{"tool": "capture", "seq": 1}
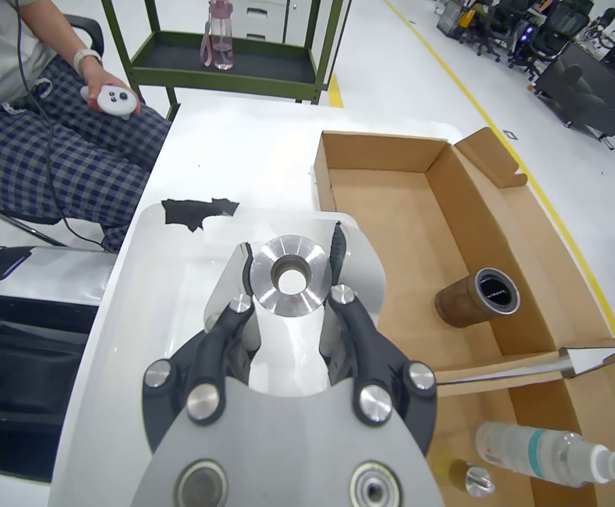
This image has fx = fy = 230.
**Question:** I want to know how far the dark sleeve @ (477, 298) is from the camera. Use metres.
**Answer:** 0.222 metres.

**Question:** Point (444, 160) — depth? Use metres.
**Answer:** 0.361 metres, roughly.

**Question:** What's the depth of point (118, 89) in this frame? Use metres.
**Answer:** 0.425 metres from the camera.

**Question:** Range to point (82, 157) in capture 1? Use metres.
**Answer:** Somewhere near 0.398 metres.

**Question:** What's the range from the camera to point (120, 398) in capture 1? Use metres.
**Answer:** I'd estimate 0.201 metres.

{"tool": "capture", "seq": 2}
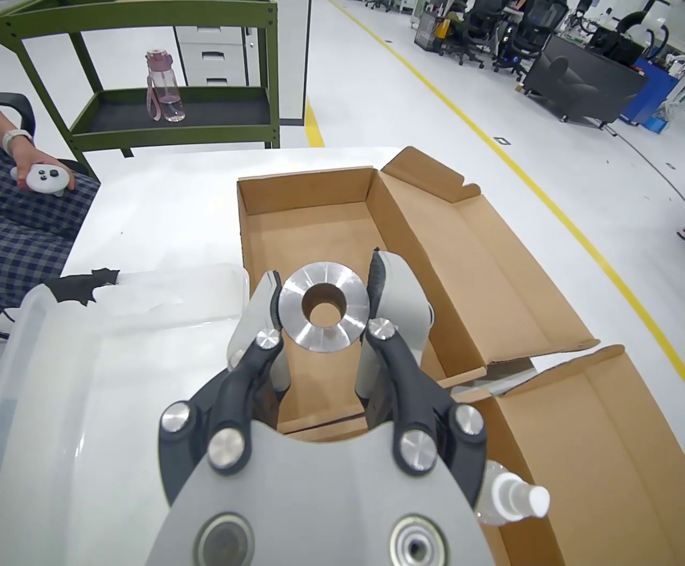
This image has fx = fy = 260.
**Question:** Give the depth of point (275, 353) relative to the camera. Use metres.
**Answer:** Estimated at 0.087 metres.

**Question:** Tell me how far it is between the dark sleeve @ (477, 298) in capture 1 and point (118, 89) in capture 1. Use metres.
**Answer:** approx 0.675 metres

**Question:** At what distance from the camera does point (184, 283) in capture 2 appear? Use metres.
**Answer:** Its depth is about 0.246 metres.

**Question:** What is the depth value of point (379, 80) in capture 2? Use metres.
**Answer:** It's about 2.504 metres away.

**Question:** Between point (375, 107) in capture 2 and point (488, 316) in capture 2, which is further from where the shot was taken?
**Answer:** point (375, 107) in capture 2

